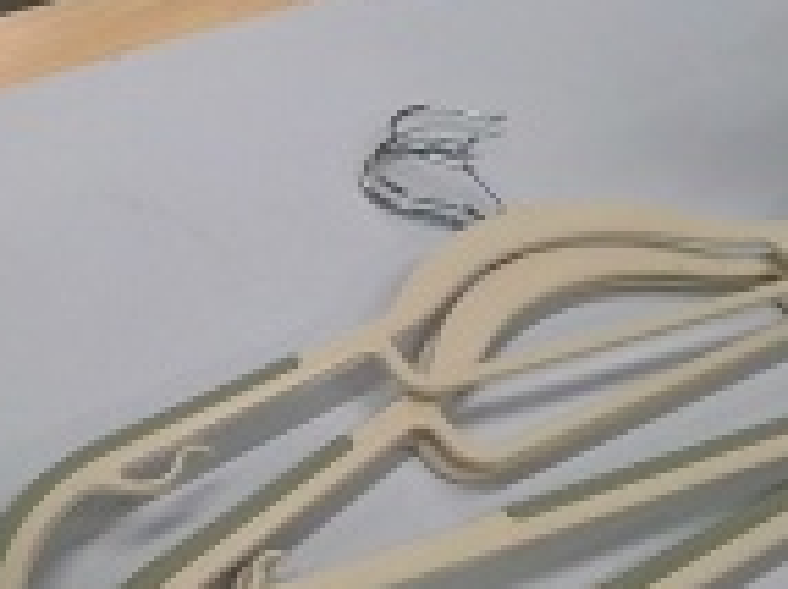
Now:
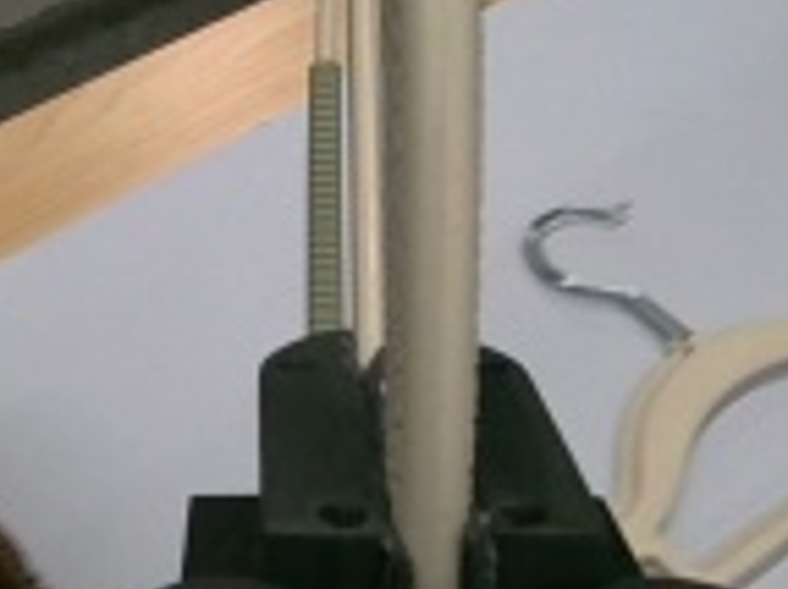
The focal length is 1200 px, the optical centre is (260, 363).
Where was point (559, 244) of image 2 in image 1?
[406, 170]
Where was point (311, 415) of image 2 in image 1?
on the gripper
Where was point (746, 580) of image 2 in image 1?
[536, 475]
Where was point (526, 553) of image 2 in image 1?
on the gripper
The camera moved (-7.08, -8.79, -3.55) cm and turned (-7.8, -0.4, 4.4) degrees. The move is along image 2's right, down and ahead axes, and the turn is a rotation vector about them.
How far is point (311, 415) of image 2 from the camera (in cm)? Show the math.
Match in image 1: it moves with the camera, so can't triangulate
Depth by eye ≈ 10.0 cm
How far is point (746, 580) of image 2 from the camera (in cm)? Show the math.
Match in image 1: (536, 475)
Lens distortion: small
With the camera's turn undone = (536, 475) rotated by (7.8, 0.4, -4.4) degrees = (546, 290)
Shift in y = 290 − 580 = -290 px
Pixels from centre = 290 − 363 = -73 px
Depth = (focal length × move down − pixels from centre × move ahead) / shift = (1200 × (-8.79) − (-73) × (-3.55)) / (-290) = (-10548 − 259.15) / (-290) = -10807.15 / (-290) = 37.3 cm
